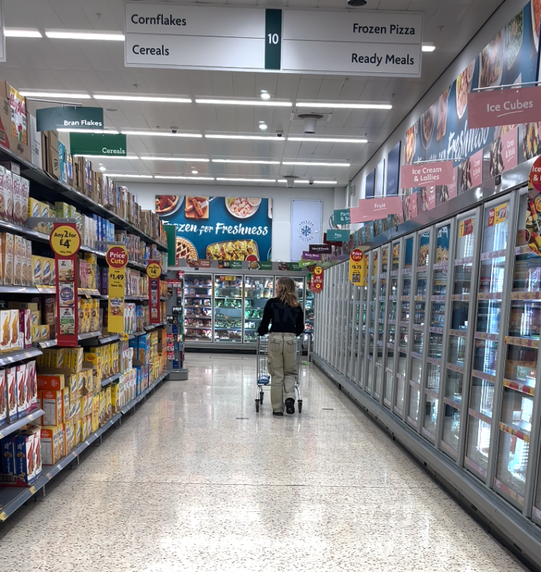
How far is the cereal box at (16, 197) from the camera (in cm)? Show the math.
Endpoints: (16, 174), (16, 223)
Physical size ≈ 32.5 cm
Size in the image = 223 - 174 = 49 px
Focal length ≈ 510 px
Distance from the camera = focal length * physical size / size in the image = 510 * 32.5 / 49 = 338.3 cm
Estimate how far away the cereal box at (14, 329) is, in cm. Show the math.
Endpoints: (14, 309), (14, 350)
Physical size ≈ 26.0 cm
Size in the image = 350 - 309 = 41 px
Distance from the camera = focal length * physical size / size in the image = 510 * 26.0 / 41 = 323.4 cm
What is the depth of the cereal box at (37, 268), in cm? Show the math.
Endpoints: (36, 255), (37, 284)
Physical size ≈ 21.4 cm
Size in the image = sqrt((37 - 36)^2 + (284 - 255)^2) = 29 px
Distance from the camera = focal length * physical size / size in the image = 510 * 21.4 / 29 = 376.3 cm
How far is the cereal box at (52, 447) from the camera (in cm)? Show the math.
Endpoints: (51, 426), (53, 464)
Physical size ≈ 29.6 cm
Size in the image = sqrt((53 - 51)^2 + (464 - 426)^2) = 38 px
Distance from the camera = focal length * physical size / size in the image = 510 * 29.6 / 38 = 397.3 cm
